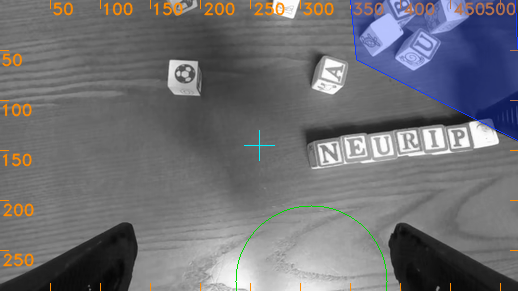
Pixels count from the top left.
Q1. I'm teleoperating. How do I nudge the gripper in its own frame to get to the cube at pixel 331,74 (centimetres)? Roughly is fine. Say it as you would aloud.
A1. eight centimetres to the right, then two centimetres up, then twenty-two centimetres forward

